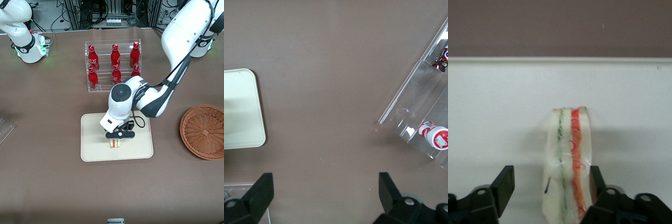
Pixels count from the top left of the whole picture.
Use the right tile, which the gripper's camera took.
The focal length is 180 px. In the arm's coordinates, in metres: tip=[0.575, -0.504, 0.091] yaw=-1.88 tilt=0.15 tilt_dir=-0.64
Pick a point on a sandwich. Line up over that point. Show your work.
Sandwich: at (567, 163)
Going straight down, the gripper lands at: (553, 158)
Error right in the picture ≈ 0.015 m
Error up in the picture ≈ -0.006 m
Picture right, in the arm's axes = (cos(yaw), sin(yaw)) = (cos(-1.88), sin(-1.88)) = (-0.304, -0.953)
Picture up, in the arm's axes = (-sin(yaw), cos(yaw)) = (0.953, -0.304)
Move = error right · picture right + error up · picture up = 0.015 · (-0.304, -0.953) + (-0.006) · (0.953, -0.304) = (-0.010, -0.012) m
Target = tip + move = (0.575, -0.504) + (-0.010, -0.012) = (0.565, -0.516) m
Distance to move = √((-0.010)² + (-0.012)²) = 0.016 m
Lined up already (within 0.02 m)? 0.016 < 0.02, so yes
